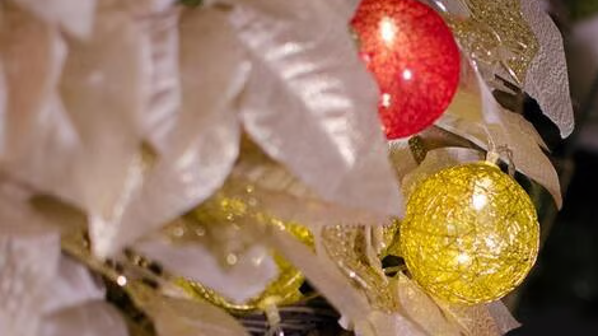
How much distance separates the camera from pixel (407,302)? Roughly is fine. About 69 cm.
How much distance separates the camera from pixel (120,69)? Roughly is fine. About 55 cm.
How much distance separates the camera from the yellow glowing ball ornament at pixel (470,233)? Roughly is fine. About 66 cm.
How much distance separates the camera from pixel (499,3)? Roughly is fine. About 70 cm.
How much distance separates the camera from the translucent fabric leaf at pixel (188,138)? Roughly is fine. About 57 cm.
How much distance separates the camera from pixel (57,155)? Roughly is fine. About 55 cm.
